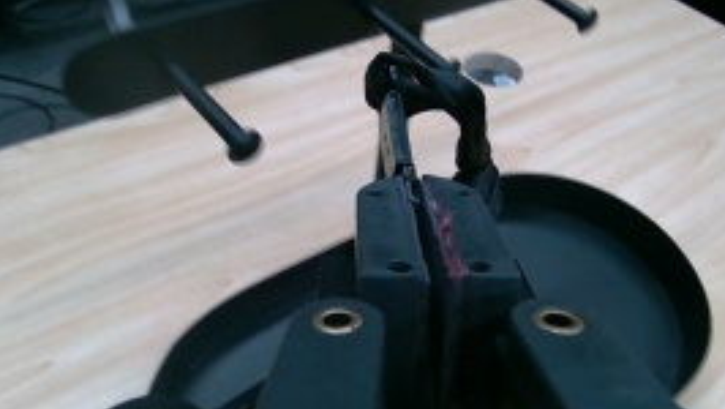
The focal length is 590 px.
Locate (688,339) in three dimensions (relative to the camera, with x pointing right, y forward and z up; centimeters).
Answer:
(17.3, 31.7, -7.2)

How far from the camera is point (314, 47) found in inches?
7.18

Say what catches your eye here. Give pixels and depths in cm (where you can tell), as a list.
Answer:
- crossbar (295,28): 17.3 cm
- grommet (494,72): 48.7 cm
- clip (448,102)

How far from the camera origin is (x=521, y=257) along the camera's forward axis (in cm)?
35.4

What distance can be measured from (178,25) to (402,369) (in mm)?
108

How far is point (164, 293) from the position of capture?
0.326 m

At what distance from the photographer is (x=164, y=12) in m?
1.672

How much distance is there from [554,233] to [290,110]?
0.676 feet

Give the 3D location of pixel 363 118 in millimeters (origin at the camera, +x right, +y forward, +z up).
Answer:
(1, 438, 64)

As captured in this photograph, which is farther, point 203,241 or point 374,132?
point 374,132

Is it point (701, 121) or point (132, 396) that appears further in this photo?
point (701, 121)

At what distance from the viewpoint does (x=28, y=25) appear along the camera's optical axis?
5.150 feet

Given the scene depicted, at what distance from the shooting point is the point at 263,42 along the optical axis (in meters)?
0.168

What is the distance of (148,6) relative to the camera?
66.10 inches

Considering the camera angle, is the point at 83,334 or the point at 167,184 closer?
the point at 83,334

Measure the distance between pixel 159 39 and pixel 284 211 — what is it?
23.0cm

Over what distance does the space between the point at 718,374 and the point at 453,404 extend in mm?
294

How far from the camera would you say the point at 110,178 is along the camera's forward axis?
38.1 centimetres
